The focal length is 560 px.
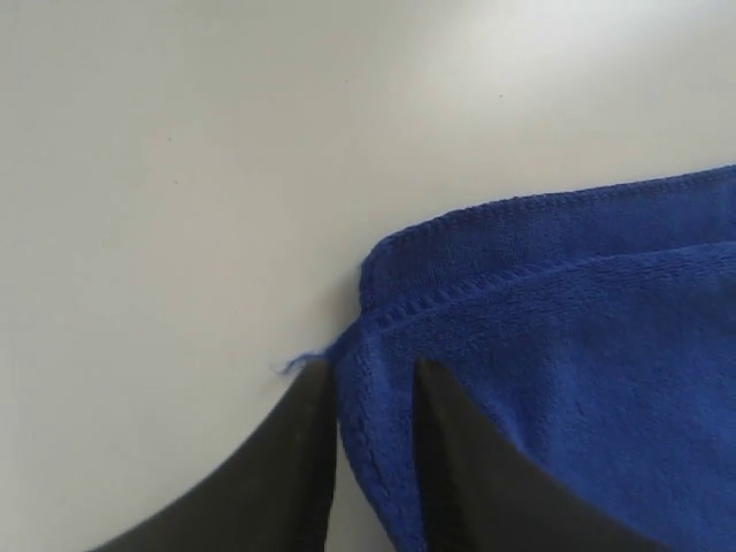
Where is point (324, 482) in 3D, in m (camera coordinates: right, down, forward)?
(-0.007, 0.041, 0.101)

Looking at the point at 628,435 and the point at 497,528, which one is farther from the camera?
the point at 628,435

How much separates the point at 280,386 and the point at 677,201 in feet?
0.51

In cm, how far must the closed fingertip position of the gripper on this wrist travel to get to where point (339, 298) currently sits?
5.0

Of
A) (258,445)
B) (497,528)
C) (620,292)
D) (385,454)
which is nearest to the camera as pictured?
(497,528)

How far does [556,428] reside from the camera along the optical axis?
163 mm

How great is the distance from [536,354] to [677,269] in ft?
0.21

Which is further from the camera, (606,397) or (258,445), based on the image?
(606,397)

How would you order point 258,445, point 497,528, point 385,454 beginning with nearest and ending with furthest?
point 497,528, point 258,445, point 385,454

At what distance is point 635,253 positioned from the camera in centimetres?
19.2

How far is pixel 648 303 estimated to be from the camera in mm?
186

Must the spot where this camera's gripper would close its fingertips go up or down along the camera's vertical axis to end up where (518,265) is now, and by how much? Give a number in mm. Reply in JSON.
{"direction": "up", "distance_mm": 28}

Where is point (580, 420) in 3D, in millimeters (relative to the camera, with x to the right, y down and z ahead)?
(63, 50, 167)

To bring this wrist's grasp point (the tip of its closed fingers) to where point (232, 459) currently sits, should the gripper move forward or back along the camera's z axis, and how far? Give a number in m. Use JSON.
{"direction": "back", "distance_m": 0.040}

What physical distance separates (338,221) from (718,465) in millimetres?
144

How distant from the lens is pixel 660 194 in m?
0.20

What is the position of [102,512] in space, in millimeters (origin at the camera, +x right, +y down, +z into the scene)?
(-62, 62, 136)

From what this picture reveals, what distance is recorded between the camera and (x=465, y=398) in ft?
0.32

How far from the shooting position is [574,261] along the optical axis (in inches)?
7.23

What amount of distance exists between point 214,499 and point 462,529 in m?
0.03

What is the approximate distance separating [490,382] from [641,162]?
11.4 cm

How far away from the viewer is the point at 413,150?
0.19 m

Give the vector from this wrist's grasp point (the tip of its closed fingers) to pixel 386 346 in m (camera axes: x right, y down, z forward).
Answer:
(0.004, -0.006, 0.032)

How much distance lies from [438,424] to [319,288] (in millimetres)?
81

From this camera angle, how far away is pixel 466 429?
87 millimetres

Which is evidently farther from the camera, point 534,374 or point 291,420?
point 534,374

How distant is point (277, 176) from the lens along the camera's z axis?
173mm
